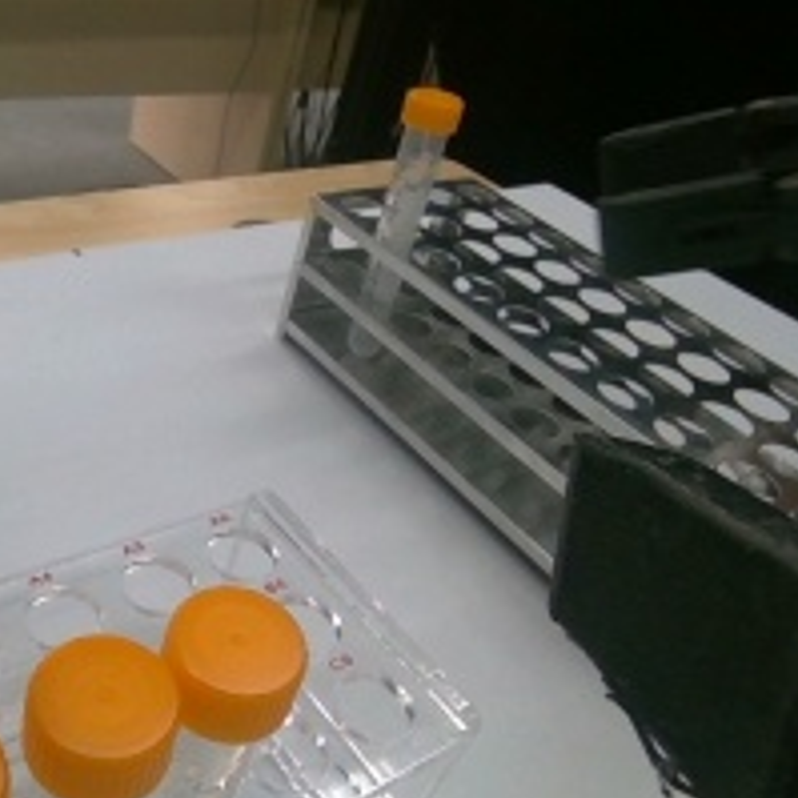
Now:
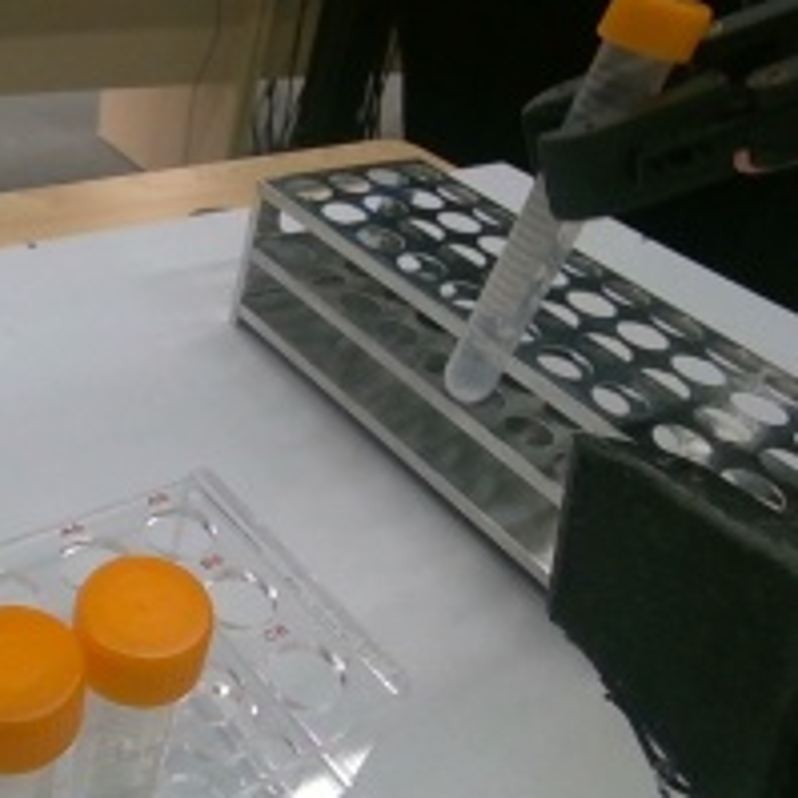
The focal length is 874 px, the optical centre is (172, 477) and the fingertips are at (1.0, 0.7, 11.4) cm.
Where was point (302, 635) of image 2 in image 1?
[368, 666]
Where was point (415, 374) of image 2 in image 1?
[464, 396]
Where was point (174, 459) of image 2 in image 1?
[224, 476]
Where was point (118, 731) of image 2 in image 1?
[200, 764]
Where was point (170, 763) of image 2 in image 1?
[235, 793]
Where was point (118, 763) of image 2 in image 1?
[194, 795]
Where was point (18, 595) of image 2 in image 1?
[81, 614]
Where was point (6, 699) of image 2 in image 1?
[101, 733]
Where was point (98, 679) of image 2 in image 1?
[189, 714]
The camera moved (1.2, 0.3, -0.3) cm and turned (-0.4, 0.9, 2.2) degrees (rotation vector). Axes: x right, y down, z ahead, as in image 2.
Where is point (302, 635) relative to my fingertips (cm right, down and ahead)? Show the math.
Same point in image 1: (368, 666)
Lens distortion: small
Without the rotation = (368, 666) rotated by (0.4, -0.9, -2.2) degrees = (360, 652)
Parallax in x = 360 − 302 = 58 px
Pixels from centre = 360 − 172 = 188 px
Depth = (focal length × move right − pixels from centre × move ahead) / parallax = (874 × 1.2 − 188 × (-0.3)) / 58 = (1048.8 − (-56.4)) / 58 = 1105.2 / 58 = 19.1 cm
Right of the camera = (x − centre x) × depth / focal length = (302 − 172) × 19.1 / 874 = 2.8 cm
Down from the camera = (y − centre y) × depth / focal length = (635 − 477) × 19.1 / 874 = 3.5 cm
From the fingertips = (right, down, depth) − fingertips = (2.8, 3.5, 19.1) − (1.0, 0.7, 11.4) = (1.8, 2.8, 7.7) cm
If I closed now, would that point be between the fingertips? no
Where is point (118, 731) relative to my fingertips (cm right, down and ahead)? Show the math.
Same point in image 1: (200, 764)
Lens distortion: small
Without the rotation = (200, 764) rotated by (0.4, -0.9, -2.2) degrees = (197, 756)
Parallax in x = 197 − 118 = 79 px
Pixels from centre = 197 − 172 = 25 px
Depth = (focal length × move right − pixels from centre × move ahead) / parallax = (874 × 1.2 − 25 × (-0.3)) / 79 = (1048.8 − (-7.5)) / 79 = 1056.3 / 79 = 13.4 cm
Right of the camera = (x − centre x) × depth / focal length = (118 − 172) × 13.4 / 874 = -0.8 cm
Down from the camera = (y − centre y) × depth / focal length = (731 − 477) × 13.4 / 874 = 3.9 cm
From the fingertips = (right, down, depth) − fingertips = (-0.8, 3.9, 13.4) − (1.0, 0.7, 11.4) = (-1.8, 3.2, 2.0) cm
If I closed now, would that point be between the fingertips? no
